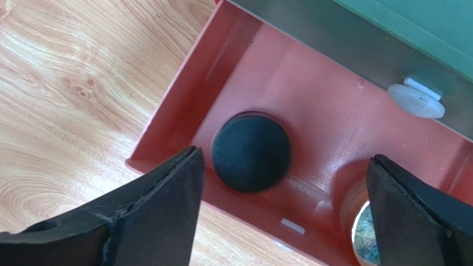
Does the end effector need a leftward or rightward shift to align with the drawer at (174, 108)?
Confirmed: left.

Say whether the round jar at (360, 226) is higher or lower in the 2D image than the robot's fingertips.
In the 2D image, the round jar at (360, 226) appears lower than the robot's fingertips.

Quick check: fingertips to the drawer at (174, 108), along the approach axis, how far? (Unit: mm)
55 mm along the approach axis.

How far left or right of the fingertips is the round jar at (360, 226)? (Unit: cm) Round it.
4 cm to the right to line up with the round jar at (360, 226).

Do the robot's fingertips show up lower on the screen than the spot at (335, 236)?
No.

